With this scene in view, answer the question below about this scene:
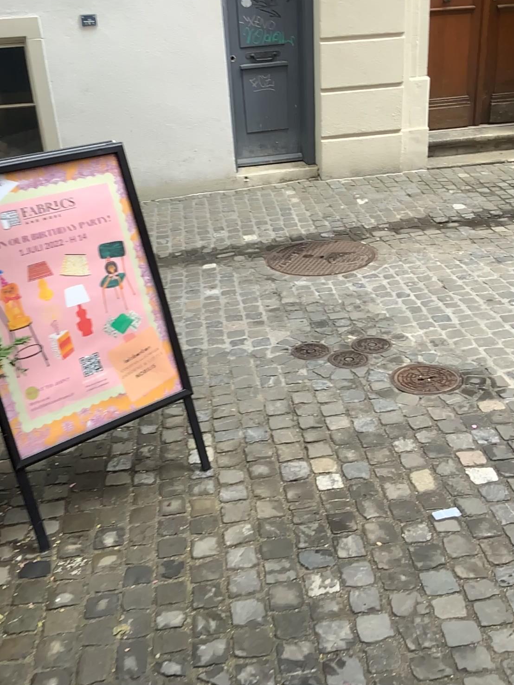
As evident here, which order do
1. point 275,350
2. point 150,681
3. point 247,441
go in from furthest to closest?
point 275,350
point 247,441
point 150,681

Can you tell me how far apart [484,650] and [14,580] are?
1313 mm

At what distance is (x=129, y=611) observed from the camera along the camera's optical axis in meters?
2.05

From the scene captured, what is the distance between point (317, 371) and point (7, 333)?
1435 millimetres

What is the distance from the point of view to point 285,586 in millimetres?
2091

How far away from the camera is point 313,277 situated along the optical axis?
14.3 ft

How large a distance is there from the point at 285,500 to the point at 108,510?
582 mm

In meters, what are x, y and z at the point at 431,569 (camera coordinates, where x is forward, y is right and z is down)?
(2.09, 0.49, 0.63)

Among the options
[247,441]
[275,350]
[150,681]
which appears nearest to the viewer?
[150,681]

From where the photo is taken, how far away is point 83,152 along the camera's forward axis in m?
2.36

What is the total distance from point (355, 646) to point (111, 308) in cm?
124

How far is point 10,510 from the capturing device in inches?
99.6

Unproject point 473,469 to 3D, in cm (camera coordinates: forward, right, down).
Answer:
(249, 73, 43)

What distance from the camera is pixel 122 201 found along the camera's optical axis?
7.96 feet

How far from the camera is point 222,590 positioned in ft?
6.88

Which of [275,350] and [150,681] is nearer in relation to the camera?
[150,681]

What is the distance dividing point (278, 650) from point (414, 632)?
345mm

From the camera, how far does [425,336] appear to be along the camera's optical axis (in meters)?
3.47

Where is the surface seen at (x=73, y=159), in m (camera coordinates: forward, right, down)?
(2.32, -0.58, -0.58)

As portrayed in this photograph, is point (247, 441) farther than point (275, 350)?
No

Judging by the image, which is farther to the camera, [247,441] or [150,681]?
[247,441]

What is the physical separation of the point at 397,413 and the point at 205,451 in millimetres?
749

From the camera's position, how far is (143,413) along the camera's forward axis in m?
2.48
